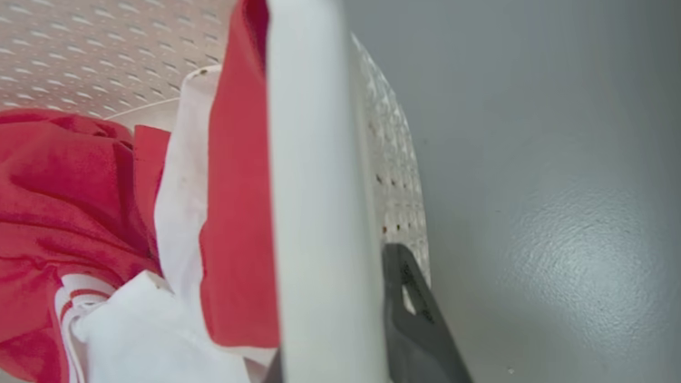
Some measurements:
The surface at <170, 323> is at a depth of 6.8 inches.
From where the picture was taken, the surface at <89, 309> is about 7.0 inches away.
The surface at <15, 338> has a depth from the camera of 7.6 inches.
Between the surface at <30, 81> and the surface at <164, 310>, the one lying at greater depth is the surface at <30, 81>.
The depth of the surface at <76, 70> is 7.9 inches.
